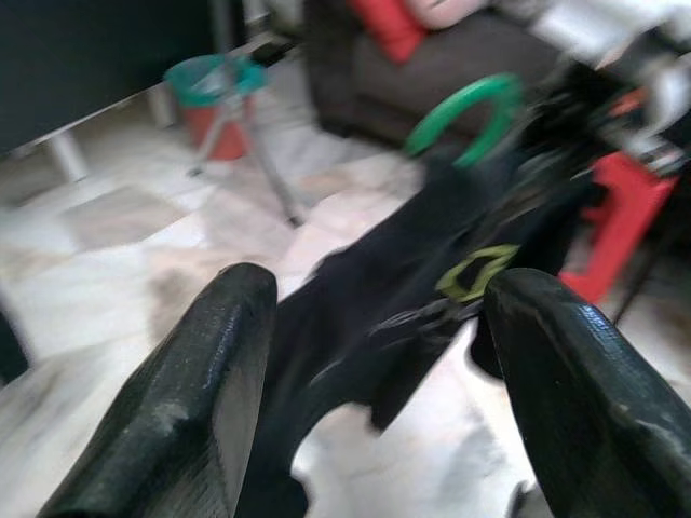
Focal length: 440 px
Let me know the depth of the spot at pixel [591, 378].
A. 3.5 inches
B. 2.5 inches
B.

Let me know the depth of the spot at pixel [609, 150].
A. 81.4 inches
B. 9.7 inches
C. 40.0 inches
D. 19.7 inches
B.

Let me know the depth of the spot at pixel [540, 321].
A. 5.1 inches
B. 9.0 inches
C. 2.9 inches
C.

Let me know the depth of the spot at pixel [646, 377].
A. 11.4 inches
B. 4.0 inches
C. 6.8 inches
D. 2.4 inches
D.

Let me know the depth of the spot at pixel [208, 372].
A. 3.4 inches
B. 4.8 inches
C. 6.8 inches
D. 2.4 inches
D.

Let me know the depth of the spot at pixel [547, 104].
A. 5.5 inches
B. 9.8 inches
B.

